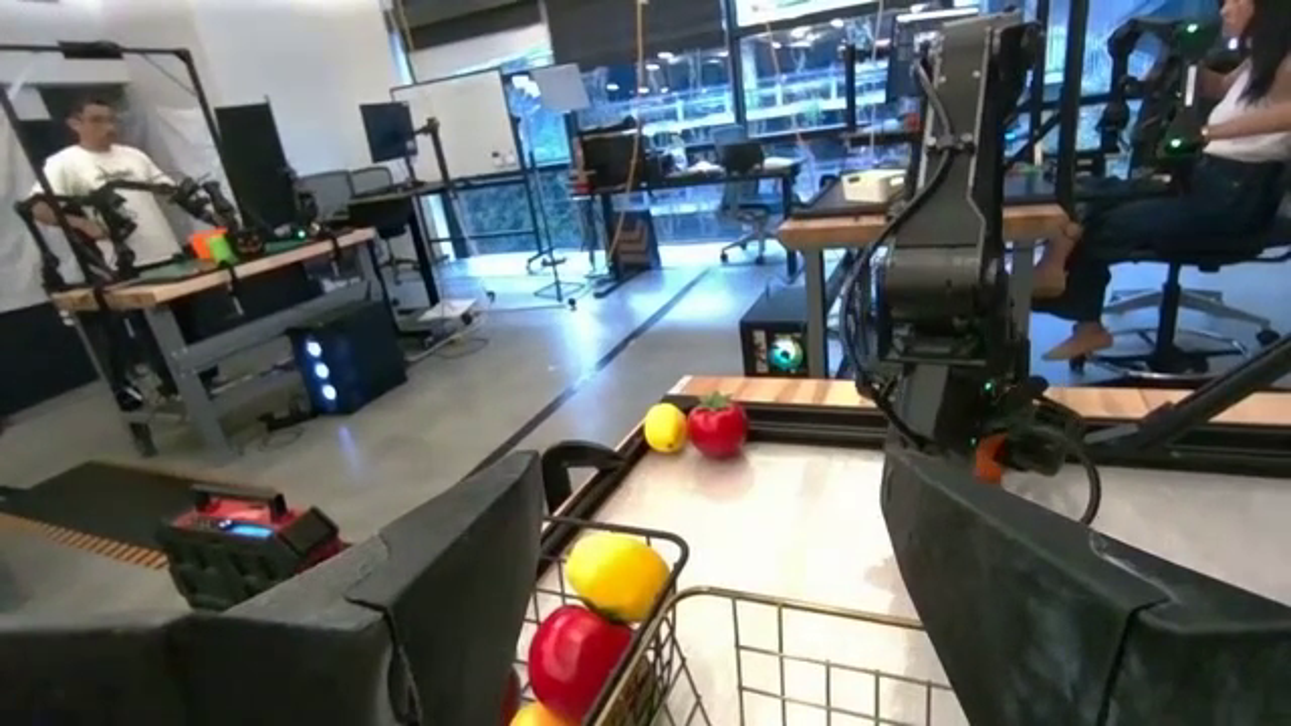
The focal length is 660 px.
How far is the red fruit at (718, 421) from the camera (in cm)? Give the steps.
Actual size ≈ 7.4 cm
Opposite edges: (718, 394), (718, 456)
Apparent size = 456 − 394 = 62 px
Distance from the camera = focal length × actual size / apparent size = 660 × 7.4 / 62 = 78.8 cm
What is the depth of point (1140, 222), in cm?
206.9
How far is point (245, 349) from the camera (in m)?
3.182
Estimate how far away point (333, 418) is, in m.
3.384
